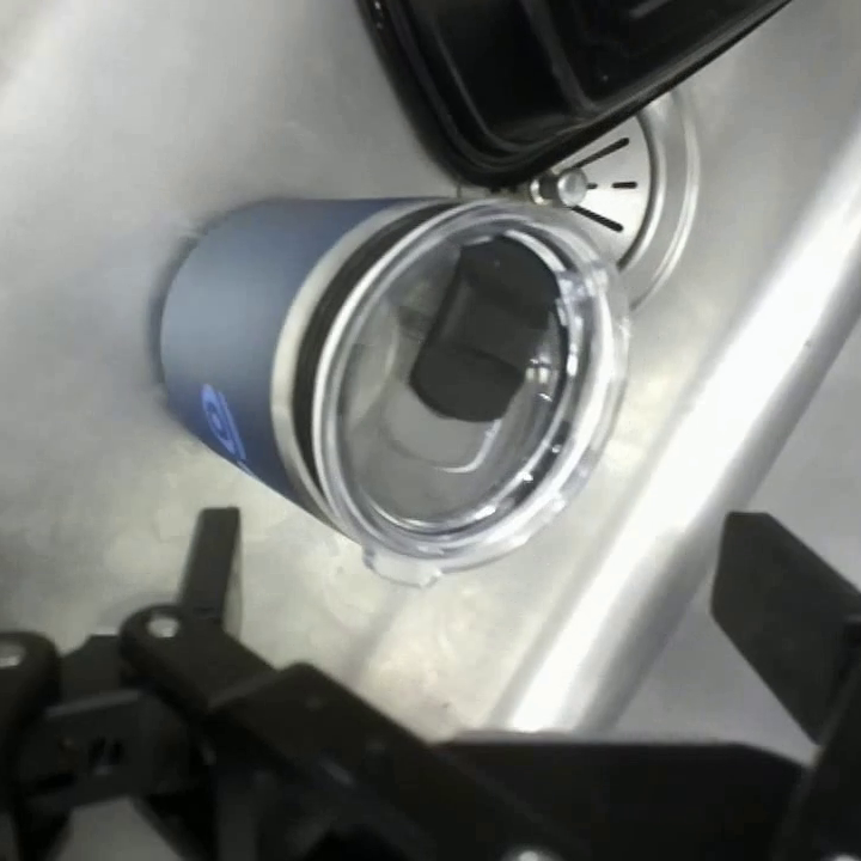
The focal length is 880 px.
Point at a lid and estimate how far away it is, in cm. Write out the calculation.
Pixel: (469, 378)
Opposite edges: (436, 571), (498, 201)
Size in the image = √((498 - 436)² + (571 - 201)²) = 375 px
Physical size ≈ 9.0 cm
Distance from the camera = focal length · physical size / size in the image = 880 · 9.0 / 375 = 21.1 cm
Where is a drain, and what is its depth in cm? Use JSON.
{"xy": [628, 177], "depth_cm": 36.1}
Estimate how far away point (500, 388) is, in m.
0.22
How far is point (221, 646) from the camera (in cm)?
11.1
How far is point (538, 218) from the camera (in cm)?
20.3
